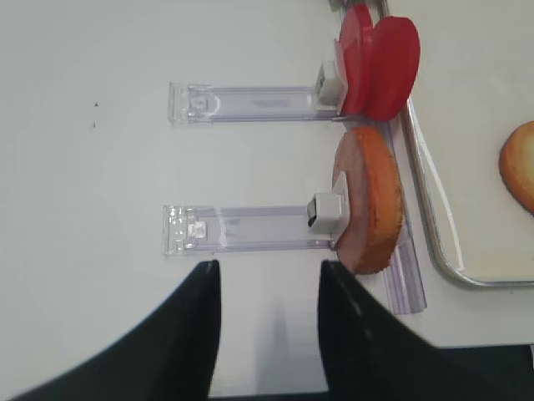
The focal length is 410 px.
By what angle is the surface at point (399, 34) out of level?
45°.
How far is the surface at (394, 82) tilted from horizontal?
68°.
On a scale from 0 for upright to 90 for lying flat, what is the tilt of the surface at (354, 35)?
7°.
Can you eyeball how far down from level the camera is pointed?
69°.
